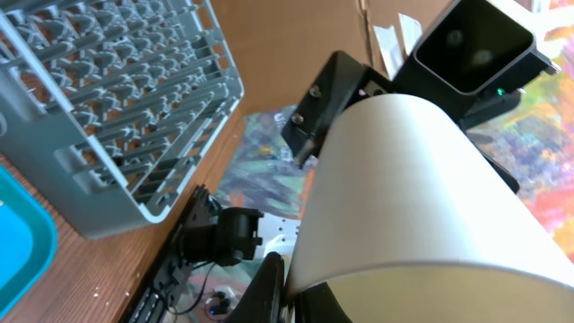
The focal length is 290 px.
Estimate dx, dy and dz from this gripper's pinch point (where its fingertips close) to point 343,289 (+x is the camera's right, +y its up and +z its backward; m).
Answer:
(0.020, -0.010, -0.004)

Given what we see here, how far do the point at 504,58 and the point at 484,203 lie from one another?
4.77 inches

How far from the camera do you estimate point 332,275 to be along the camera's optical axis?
2.34 inches

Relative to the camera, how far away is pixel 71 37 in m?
0.40

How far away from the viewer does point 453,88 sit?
163 millimetres

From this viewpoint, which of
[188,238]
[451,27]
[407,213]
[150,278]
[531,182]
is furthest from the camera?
[531,182]

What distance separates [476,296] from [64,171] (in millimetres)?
385

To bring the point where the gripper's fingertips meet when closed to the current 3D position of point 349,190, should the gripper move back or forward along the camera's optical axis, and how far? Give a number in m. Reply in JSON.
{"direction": "back", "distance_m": 0.019}

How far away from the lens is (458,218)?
60 millimetres

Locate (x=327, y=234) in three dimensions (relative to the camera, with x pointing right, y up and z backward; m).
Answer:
(0.009, -0.017, -0.069)

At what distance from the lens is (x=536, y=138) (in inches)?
36.24

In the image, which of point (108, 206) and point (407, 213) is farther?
point (108, 206)

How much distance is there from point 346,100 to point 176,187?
0.33 meters

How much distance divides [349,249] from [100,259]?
0.43 meters

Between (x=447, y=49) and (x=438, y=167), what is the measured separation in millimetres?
112

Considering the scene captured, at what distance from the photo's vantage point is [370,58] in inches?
32.35

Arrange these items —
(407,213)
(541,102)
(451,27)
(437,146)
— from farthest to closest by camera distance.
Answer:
(541,102)
(451,27)
(437,146)
(407,213)

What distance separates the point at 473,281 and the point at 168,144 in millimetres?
475

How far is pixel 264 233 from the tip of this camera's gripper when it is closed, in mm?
380

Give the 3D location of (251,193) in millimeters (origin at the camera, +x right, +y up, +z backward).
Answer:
(-144, -122, -1147)

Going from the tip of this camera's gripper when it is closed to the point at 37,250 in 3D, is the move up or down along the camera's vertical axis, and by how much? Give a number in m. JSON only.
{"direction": "down", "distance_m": 0.063}

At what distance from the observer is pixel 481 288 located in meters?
0.09

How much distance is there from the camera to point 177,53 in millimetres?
611

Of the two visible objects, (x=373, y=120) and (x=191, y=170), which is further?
(x=191, y=170)

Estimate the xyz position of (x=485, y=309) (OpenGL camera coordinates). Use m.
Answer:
(0.061, -0.045, -0.089)

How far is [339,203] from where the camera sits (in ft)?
0.24

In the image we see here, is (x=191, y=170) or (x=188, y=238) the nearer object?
(x=191, y=170)
